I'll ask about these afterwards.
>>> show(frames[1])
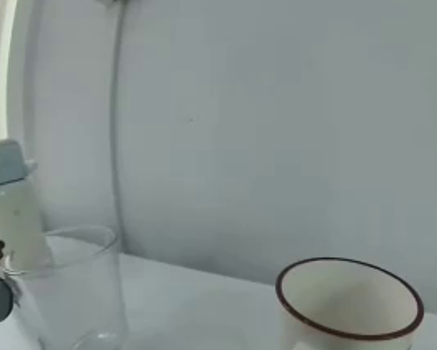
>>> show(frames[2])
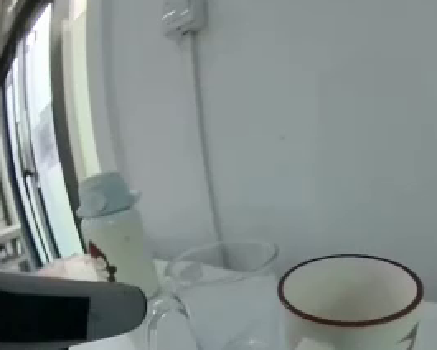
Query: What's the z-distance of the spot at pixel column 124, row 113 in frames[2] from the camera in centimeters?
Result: ~68.2 centimeters
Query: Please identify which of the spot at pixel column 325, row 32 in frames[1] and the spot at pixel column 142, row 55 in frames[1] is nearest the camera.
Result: the spot at pixel column 325, row 32 in frames[1]
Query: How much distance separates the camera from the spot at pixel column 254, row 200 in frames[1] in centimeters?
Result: ~41.0 centimeters
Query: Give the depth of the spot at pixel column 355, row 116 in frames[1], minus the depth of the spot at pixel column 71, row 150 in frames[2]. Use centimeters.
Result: -121.9 centimeters
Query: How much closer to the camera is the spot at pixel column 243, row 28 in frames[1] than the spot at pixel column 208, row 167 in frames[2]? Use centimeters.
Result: 13.1 centimeters
